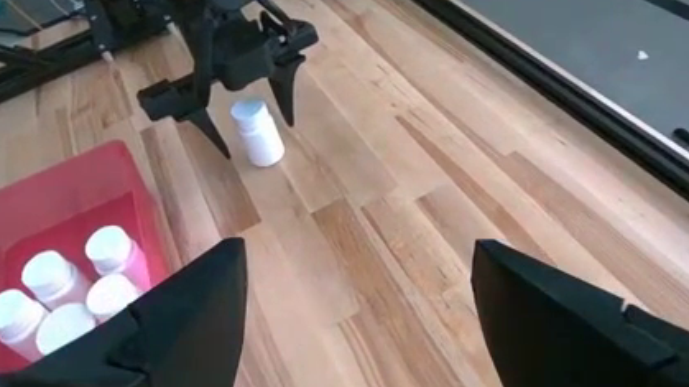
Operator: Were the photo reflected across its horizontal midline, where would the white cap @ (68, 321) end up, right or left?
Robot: left
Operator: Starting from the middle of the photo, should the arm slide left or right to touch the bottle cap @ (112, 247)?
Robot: left
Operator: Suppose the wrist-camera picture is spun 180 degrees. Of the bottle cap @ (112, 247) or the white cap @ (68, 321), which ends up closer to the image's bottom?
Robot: the bottle cap
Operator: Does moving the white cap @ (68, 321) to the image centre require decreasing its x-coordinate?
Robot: no
